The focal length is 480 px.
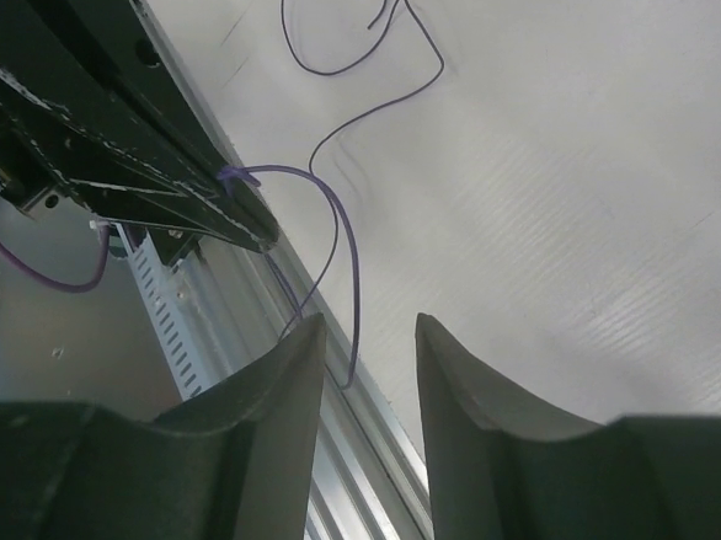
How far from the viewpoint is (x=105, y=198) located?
19.4cm

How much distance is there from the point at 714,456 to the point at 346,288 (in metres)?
0.304

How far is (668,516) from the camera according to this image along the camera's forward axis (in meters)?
0.029

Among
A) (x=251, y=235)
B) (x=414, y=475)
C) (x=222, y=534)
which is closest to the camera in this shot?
(x=222, y=534)

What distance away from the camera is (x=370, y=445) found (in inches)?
12.11

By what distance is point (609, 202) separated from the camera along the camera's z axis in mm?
248

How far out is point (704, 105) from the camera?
0.231m

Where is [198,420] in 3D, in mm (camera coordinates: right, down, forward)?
(-23, 22, 70)

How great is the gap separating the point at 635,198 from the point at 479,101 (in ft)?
0.362

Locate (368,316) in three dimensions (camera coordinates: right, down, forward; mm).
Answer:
(5, 31, 320)

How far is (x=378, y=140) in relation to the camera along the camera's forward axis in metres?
0.335

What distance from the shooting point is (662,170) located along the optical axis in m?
0.237

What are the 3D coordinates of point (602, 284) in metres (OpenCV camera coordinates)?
(0.126, 0.008, 0.245)

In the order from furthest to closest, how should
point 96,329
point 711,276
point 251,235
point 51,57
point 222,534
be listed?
point 96,329
point 711,276
point 251,235
point 51,57
point 222,534

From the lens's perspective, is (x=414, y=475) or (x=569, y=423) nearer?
(x=569, y=423)

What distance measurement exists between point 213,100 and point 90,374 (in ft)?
0.989

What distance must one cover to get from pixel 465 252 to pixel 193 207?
0.533 ft

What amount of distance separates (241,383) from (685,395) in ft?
0.722

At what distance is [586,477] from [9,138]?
20.9 cm

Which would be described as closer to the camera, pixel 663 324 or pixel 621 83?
pixel 663 324

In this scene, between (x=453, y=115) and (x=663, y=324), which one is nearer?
(x=663, y=324)

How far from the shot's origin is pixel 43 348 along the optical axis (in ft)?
1.806

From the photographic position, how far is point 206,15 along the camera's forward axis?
47.0 centimetres
